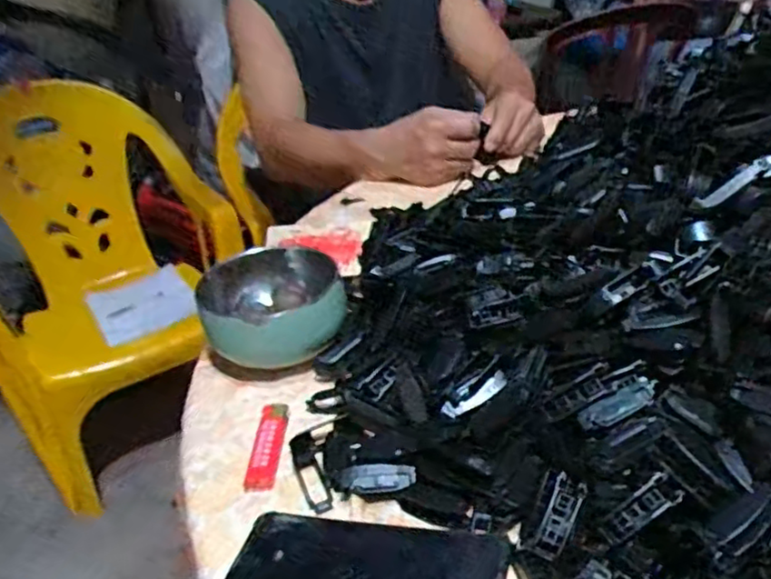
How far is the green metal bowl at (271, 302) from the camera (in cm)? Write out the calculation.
Endpoints: (196, 307), (347, 307)
Actual span: about 12.9 cm
Apparent span = 347 - 196 = 151 px
Focal length: about 670 px
Depth = focal length * actual span / apparent span = 670 * 12.9 / 151 = 57.2 cm
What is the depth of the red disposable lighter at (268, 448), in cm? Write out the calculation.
Endpoints: (277, 403), (256, 492)
Actual span: about 6.6 cm
Apparent span = sqrt((277 - 256)^2 + (492 - 403)^2) = 91 px
Depth = focal length * actual span / apparent span = 670 * 6.6 / 91 = 48.6 cm
